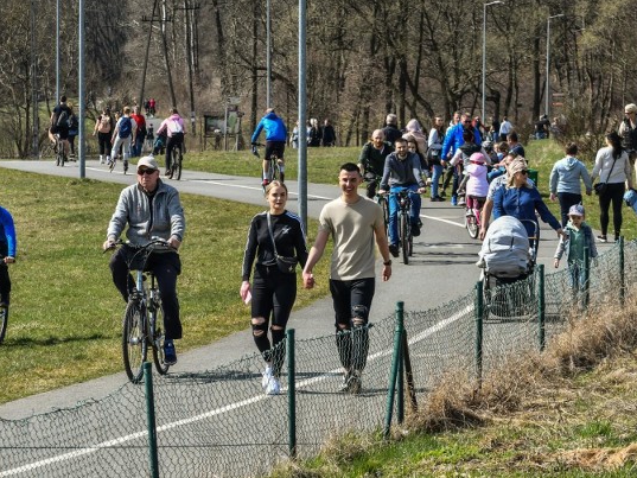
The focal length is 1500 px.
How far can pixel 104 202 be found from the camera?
3106 cm

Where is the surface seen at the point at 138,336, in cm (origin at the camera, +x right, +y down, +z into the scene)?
(-154, 83, 1273)

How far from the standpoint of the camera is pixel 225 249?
24277mm

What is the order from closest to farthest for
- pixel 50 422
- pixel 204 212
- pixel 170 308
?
pixel 50 422, pixel 170 308, pixel 204 212

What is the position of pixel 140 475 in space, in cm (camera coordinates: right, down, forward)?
(-110, 145, 920)

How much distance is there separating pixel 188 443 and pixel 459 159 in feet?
65.2

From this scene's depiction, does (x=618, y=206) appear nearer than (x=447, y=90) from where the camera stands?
Yes

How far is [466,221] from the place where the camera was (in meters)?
24.9

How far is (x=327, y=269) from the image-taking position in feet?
69.8

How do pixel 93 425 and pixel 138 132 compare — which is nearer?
pixel 93 425

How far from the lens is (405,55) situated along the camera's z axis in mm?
64624

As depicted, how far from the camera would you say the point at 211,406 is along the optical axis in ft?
36.6

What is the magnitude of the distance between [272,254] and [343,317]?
78cm

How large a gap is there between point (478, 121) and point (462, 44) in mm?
28953

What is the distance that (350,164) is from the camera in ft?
40.5

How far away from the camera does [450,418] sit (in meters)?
10.9

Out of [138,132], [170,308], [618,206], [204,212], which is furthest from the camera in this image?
[138,132]

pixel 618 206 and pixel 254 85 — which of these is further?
pixel 254 85

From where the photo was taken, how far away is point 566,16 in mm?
73937

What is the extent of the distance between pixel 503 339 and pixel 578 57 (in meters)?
65.2

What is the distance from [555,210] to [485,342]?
17.1 m

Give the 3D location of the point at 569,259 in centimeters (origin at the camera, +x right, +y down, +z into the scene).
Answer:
(280, 22, 1670)

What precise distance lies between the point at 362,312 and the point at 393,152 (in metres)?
9.61
